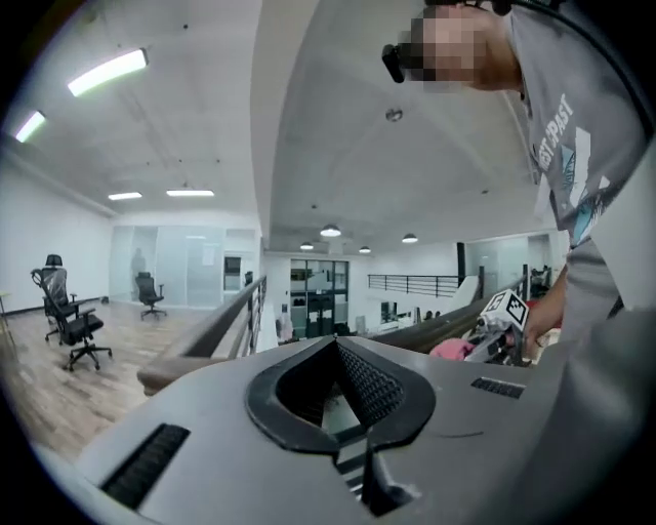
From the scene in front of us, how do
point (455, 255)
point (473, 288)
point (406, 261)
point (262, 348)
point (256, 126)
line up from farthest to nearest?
point (406, 261)
point (455, 255)
point (473, 288)
point (262, 348)
point (256, 126)

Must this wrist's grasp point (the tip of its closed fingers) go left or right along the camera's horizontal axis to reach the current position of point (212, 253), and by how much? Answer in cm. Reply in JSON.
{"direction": "left", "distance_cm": 352.5}

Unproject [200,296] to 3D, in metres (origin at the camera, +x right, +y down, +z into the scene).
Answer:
(-3.852, 1.092, 3.677)

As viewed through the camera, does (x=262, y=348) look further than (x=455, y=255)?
No

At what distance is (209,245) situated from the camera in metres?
3.895

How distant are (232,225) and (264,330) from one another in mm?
3509

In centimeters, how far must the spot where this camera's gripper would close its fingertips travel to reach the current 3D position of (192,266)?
537.8

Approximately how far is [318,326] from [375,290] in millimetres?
4009

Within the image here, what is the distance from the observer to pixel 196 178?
337.5cm

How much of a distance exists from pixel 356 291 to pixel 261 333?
7.618m

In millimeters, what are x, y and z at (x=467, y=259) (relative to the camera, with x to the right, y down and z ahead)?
(5699, 10, 5258)

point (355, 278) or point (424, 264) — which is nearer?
point (424, 264)

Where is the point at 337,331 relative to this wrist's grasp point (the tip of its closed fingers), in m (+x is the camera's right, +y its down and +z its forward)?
(0.352, 4.300, 8.721)

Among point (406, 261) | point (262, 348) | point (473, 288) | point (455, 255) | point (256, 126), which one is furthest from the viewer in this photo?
point (406, 261)

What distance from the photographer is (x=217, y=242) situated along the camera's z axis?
4.006 meters

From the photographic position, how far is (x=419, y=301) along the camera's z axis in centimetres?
622.0

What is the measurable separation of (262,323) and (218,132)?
4050mm

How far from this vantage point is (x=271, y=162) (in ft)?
4.207

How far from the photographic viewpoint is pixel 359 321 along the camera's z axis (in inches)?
363.97

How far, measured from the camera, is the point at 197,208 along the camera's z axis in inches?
149.64

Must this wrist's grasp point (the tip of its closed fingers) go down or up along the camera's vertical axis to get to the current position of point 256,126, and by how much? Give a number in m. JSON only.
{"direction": "up", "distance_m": 1.016}

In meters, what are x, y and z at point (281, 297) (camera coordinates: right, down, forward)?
(-2.590, 1.966, 7.618)

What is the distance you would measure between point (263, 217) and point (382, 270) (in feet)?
24.041

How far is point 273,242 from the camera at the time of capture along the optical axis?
24.490 ft

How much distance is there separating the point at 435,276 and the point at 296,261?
264.92 inches

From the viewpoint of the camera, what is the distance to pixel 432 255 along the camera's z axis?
5903 mm

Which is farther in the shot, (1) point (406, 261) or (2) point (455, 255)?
(1) point (406, 261)
